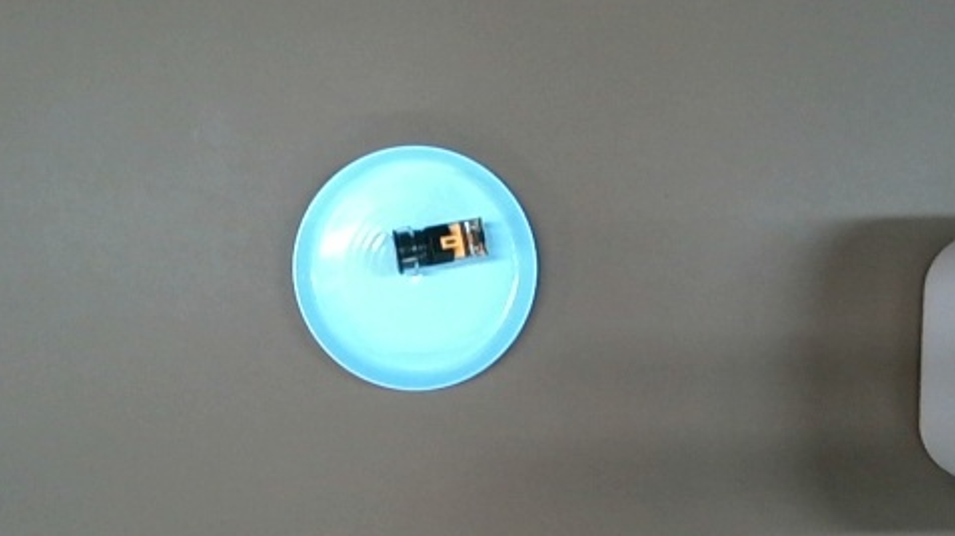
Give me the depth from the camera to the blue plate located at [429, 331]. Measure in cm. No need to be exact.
61 cm
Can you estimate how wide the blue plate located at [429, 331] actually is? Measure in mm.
186 mm
